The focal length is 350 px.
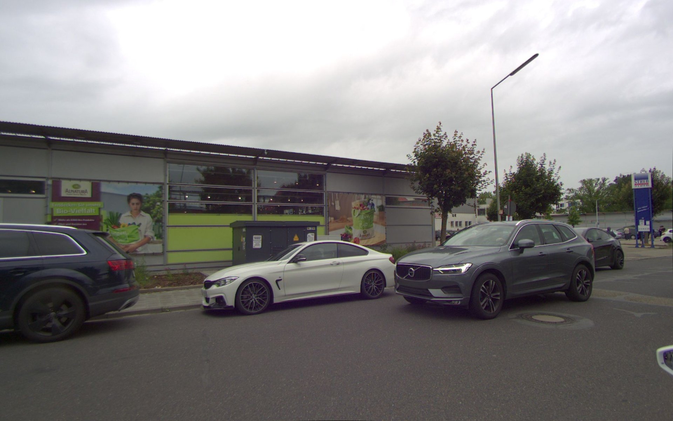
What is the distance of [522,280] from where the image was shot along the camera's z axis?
20.3ft

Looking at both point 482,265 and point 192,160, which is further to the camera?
point 192,160

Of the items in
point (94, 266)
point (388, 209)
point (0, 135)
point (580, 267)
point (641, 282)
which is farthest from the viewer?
point (388, 209)

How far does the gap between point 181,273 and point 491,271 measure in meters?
9.97

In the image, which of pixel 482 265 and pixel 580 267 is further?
pixel 580 267

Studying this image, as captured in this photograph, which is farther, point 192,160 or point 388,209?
point 388,209

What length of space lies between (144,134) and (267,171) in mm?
6856

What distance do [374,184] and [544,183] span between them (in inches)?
466

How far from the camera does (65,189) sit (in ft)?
41.3

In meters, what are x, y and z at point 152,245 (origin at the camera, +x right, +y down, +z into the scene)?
(-7.51, 1.25, 13.91)

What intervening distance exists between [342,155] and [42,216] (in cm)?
1200

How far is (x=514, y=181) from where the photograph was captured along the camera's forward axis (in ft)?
78.5

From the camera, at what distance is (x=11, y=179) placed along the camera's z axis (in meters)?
11.9

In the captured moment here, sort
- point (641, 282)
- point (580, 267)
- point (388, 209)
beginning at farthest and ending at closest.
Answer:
1. point (388, 209)
2. point (641, 282)
3. point (580, 267)

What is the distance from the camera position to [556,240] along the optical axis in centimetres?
692

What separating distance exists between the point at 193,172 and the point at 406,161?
1045 cm

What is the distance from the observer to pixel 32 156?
40.1ft

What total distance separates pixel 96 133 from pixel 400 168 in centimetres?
1465

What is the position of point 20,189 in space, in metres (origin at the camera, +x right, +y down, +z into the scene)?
(-13.58, -0.94, 14.73)

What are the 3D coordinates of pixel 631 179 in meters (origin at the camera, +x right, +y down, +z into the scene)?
(25.01, -2.79, 29.51)

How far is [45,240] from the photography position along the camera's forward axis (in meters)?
6.14

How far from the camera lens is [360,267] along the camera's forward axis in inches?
311

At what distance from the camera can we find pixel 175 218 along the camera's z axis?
1443cm
